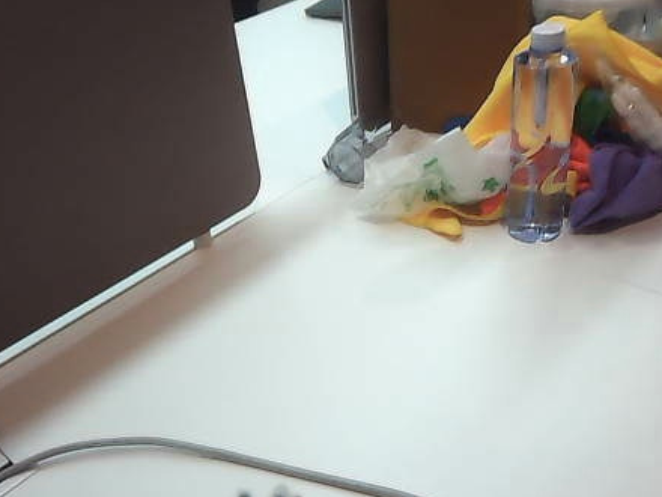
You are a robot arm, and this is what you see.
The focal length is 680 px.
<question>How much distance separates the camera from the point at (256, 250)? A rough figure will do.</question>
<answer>0.82 m</answer>
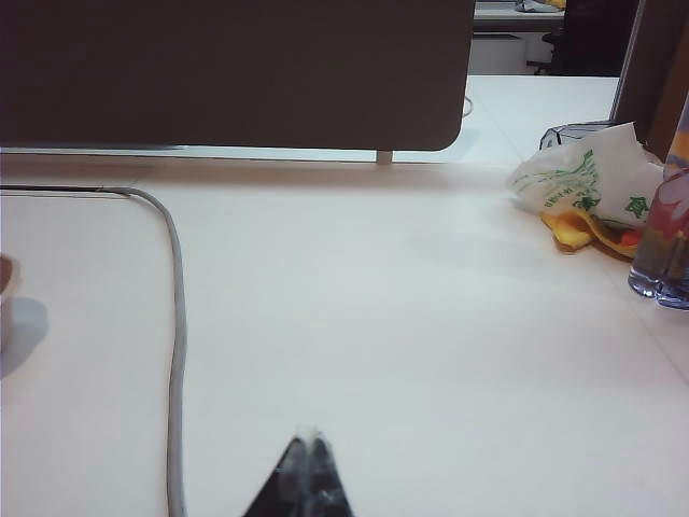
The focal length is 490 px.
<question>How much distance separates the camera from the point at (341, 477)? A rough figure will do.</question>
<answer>0.26 m</answer>
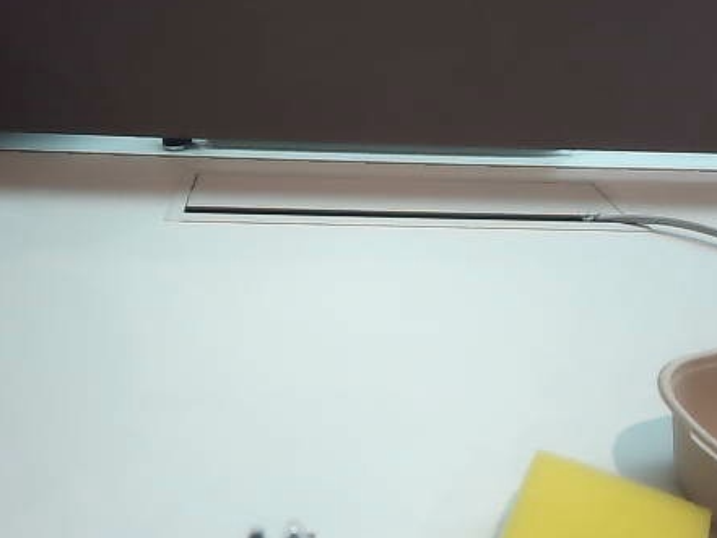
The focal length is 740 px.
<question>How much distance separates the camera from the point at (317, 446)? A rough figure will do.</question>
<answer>0.36 m</answer>
